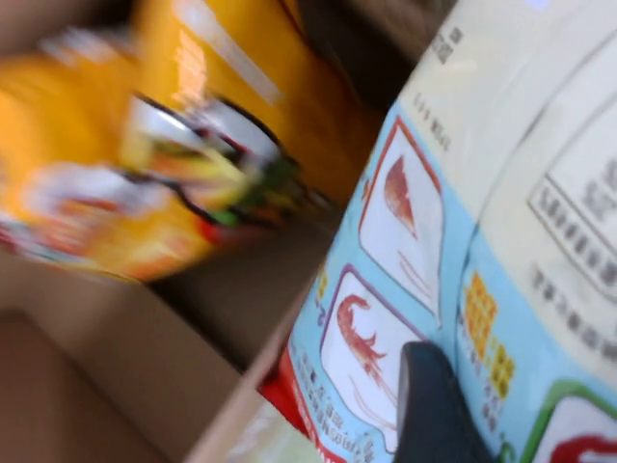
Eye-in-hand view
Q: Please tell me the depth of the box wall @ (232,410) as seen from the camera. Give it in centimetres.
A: 25.8 cm
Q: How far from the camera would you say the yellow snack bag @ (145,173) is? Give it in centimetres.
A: 24.4 cm
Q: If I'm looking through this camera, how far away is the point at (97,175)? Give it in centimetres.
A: 23.4 cm
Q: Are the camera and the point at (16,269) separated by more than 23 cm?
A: yes
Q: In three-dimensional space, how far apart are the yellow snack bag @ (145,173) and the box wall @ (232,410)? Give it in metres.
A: 0.110 m
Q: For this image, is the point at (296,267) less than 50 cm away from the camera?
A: yes
